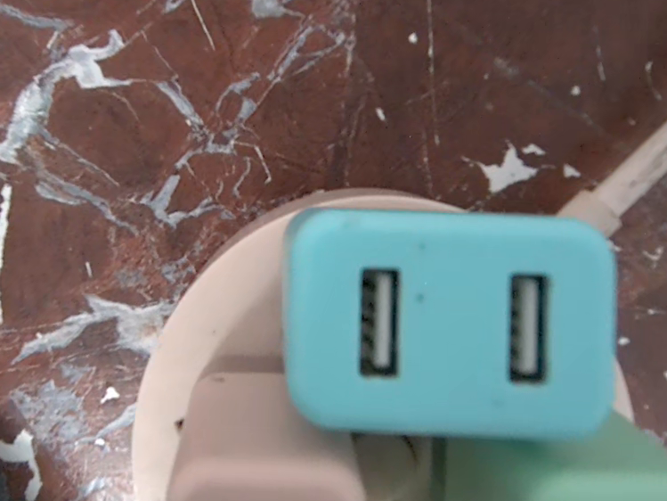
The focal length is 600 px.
Q: Guess the length of the teal two-port adapter near (447, 314). In cm, please.
A: 4.1 centimeters.
Q: If I'm looking through this camera, how far away is the teal two-port adapter near (447, 314) (cm)?
A: 7.5 centimeters.
